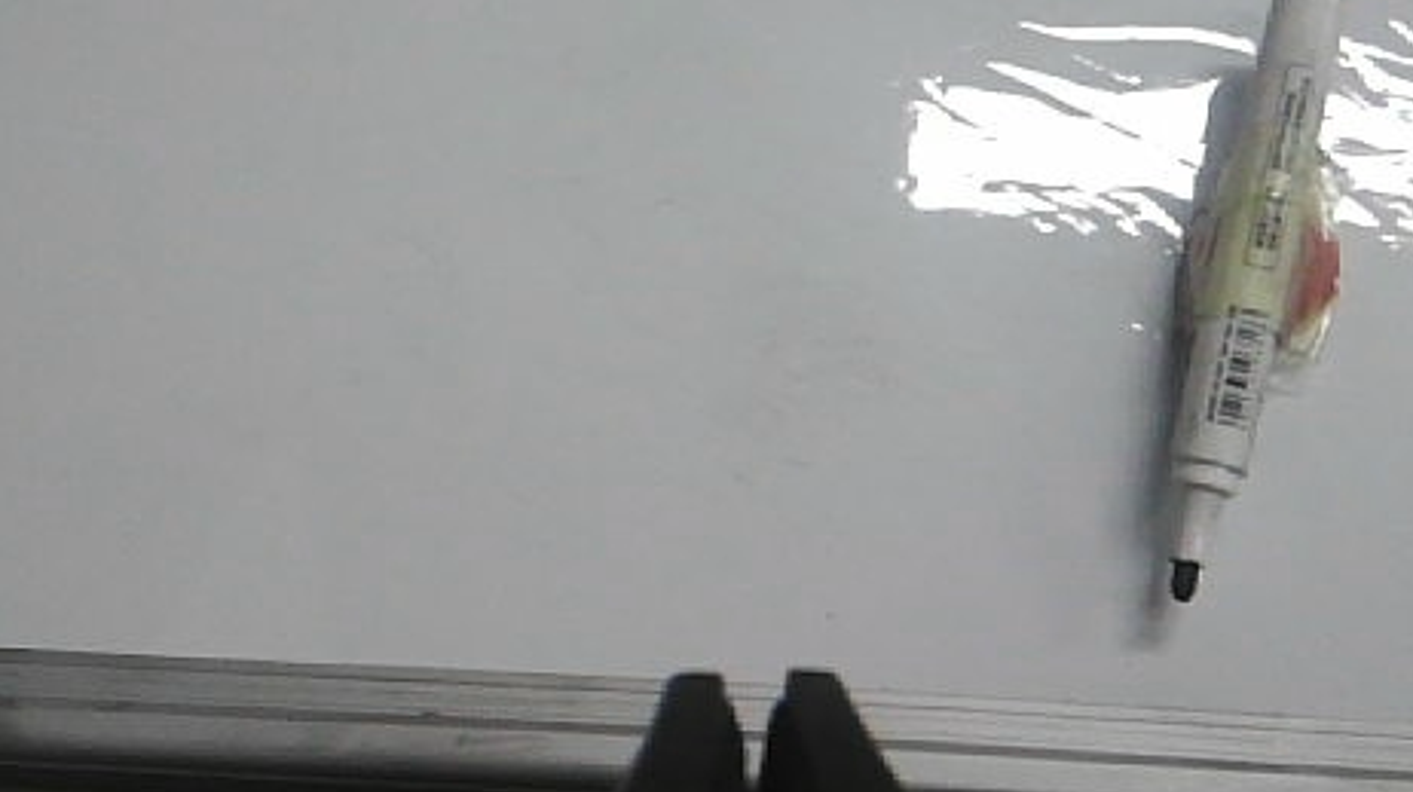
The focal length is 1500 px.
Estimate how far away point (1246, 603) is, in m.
0.30
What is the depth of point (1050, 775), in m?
0.28
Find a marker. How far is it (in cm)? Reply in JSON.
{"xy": [1258, 246], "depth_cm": 29.5}
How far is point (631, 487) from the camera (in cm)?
30.6
